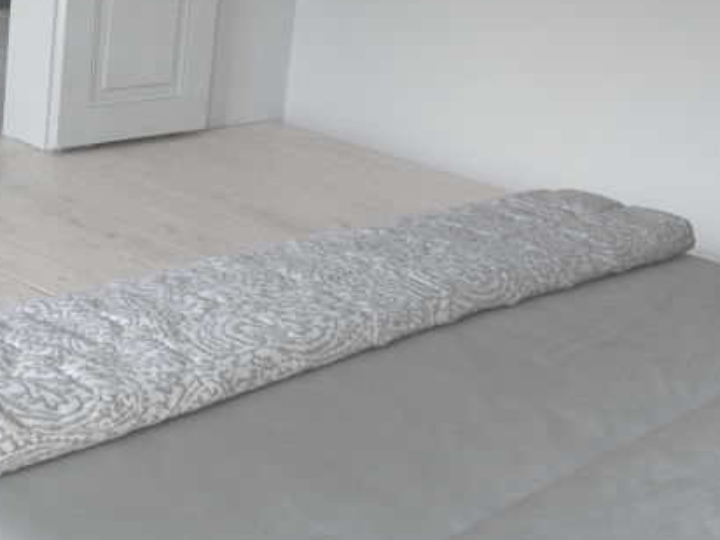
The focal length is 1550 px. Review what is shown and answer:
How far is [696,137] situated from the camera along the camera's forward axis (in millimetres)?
4699

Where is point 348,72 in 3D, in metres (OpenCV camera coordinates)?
(-0.04, -0.71, 5.52)

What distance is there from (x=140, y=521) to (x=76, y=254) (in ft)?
8.27

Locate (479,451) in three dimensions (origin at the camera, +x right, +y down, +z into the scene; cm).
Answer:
(13, 20, 172)

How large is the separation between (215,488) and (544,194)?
126 cm

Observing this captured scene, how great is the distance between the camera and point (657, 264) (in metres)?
2.53

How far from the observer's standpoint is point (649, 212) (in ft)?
8.61

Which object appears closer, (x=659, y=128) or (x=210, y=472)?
(x=210, y=472)

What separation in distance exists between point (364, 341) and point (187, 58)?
3.41m

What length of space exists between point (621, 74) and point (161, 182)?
146 centimetres

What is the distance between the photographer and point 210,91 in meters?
5.41

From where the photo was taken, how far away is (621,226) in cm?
253

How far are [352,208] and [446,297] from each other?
2.62 meters

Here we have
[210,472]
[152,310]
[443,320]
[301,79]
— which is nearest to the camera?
[210,472]

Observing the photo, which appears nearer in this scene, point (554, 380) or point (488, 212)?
point (554, 380)

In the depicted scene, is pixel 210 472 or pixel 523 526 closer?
pixel 523 526

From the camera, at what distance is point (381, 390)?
1835 mm

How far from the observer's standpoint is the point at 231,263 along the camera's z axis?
2.08m

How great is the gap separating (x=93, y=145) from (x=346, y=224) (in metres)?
1.02

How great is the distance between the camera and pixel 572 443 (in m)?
1.78

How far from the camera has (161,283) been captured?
6.48 feet

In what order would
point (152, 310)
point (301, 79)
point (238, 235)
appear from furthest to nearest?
point (301, 79) → point (238, 235) → point (152, 310)

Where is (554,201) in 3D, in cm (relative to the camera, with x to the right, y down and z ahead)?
(33, -12, 263)
